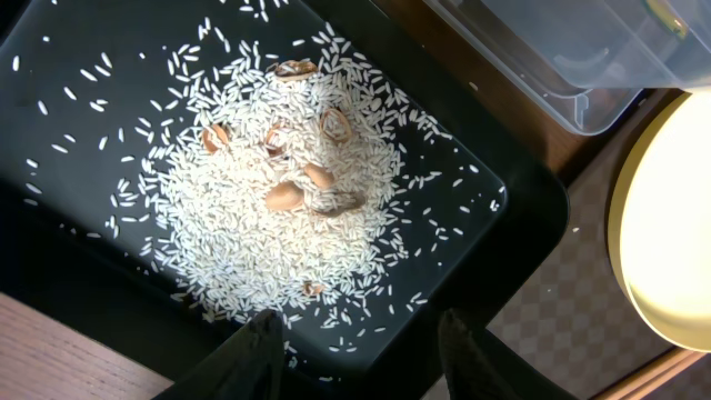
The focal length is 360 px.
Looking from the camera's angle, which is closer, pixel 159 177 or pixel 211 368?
pixel 211 368

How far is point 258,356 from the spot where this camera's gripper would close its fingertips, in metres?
0.029

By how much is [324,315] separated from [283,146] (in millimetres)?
100

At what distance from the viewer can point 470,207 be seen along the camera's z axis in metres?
0.210

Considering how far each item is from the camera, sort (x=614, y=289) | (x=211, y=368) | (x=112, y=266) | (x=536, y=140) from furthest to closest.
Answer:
(x=614, y=289)
(x=536, y=140)
(x=112, y=266)
(x=211, y=368)

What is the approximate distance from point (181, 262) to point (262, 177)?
6.5cm

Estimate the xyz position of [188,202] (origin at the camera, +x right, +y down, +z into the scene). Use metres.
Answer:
(-0.087, 0.001, 0.185)

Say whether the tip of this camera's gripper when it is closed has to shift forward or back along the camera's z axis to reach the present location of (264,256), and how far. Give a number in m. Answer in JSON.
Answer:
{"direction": "forward", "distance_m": 0.101}

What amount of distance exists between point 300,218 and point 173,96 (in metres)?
0.086

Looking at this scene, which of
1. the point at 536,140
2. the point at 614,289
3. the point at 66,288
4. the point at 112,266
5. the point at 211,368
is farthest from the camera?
the point at 614,289

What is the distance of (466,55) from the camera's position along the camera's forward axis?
192 millimetres

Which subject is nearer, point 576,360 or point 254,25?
point 254,25

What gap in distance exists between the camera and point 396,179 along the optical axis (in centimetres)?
19.9

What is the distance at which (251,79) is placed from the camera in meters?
0.177

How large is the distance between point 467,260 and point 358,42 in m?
0.136

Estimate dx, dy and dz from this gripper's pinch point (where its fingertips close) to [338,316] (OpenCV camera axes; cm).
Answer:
(-1.1, 3.4, 11.7)

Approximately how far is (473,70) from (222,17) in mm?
130

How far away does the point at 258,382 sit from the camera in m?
0.077

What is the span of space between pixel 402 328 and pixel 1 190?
0.221 meters

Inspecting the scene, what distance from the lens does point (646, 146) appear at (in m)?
0.208

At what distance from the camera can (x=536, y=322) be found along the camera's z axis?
235 mm

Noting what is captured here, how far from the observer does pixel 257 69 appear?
176 millimetres

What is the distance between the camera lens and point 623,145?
216 millimetres

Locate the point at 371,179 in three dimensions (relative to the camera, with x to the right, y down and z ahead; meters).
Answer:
(0.007, -0.011, 0.195)

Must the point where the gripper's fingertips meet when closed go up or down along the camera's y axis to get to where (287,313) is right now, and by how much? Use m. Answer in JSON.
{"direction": "down", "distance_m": 0.031}

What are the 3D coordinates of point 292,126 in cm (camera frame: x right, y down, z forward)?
(-3.3, -3.8, 18.3)

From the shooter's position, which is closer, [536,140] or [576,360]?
[536,140]
